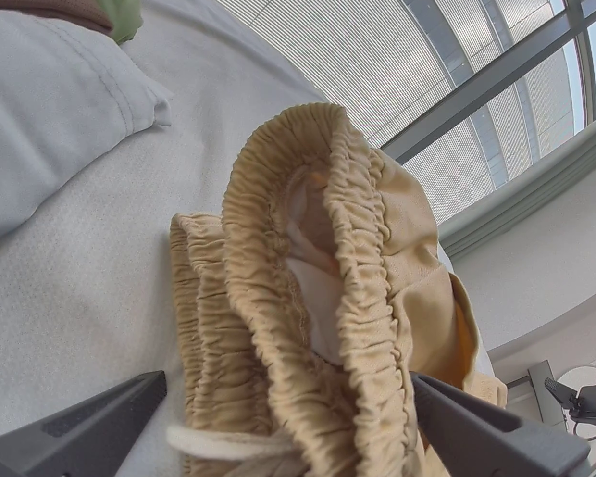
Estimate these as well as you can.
(1) Which is closest to the camera between the spot at pixel x=442, y=226 and the spot at pixel x=101, y=250? Reply in plain English.
Solution: When the spot at pixel x=442, y=226 and the spot at pixel x=101, y=250 are compared by distance to the camera, the closer is the spot at pixel x=101, y=250.
(2) 6.1 centimetres — is the spot at pixel x=175, y=142 closer than that to the camera? Yes or no?
Solution: No
(3) Of the spot at pixel x=163, y=132 and the spot at pixel x=475, y=273, which lies nearer to the camera? Reply in plain English.
Solution: Of the two, the spot at pixel x=163, y=132 and the spot at pixel x=475, y=273, the one nearest the camera is the spot at pixel x=163, y=132.
